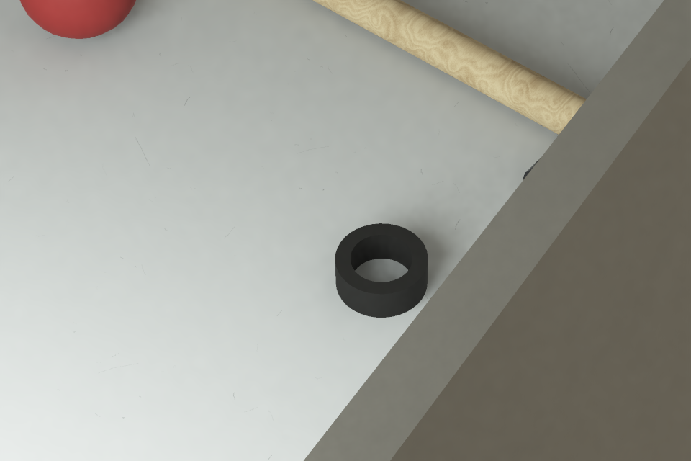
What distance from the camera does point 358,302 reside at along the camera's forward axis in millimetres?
922

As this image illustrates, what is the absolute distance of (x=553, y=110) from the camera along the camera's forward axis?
3.258 feet

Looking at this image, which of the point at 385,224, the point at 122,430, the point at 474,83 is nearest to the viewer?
the point at 122,430

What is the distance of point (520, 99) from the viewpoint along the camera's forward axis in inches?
39.49

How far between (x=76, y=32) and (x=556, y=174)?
21.22 inches

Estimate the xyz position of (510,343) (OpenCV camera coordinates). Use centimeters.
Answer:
(5.0, 3.4, 54.7)

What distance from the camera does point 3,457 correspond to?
2.868 ft

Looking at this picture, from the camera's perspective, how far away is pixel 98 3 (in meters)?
1.030

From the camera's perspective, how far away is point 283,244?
960 mm

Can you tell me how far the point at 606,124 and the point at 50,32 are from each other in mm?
549

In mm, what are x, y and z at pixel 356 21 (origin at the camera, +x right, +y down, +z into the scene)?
(7, -123, 1059)

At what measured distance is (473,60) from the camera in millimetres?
1017

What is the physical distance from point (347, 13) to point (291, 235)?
164 millimetres

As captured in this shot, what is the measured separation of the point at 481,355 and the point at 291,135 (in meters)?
0.501

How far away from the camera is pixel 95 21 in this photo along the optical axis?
40.82 inches

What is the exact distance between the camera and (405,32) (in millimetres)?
1038

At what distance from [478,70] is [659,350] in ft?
1.023

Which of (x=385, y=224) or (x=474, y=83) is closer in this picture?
(x=385, y=224)

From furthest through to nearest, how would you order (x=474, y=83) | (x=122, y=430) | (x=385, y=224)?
(x=474, y=83), (x=385, y=224), (x=122, y=430)

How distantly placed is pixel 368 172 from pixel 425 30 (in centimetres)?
9.7

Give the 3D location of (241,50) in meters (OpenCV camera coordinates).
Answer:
(-0.061, -0.106, 1.061)

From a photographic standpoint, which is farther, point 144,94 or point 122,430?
point 144,94
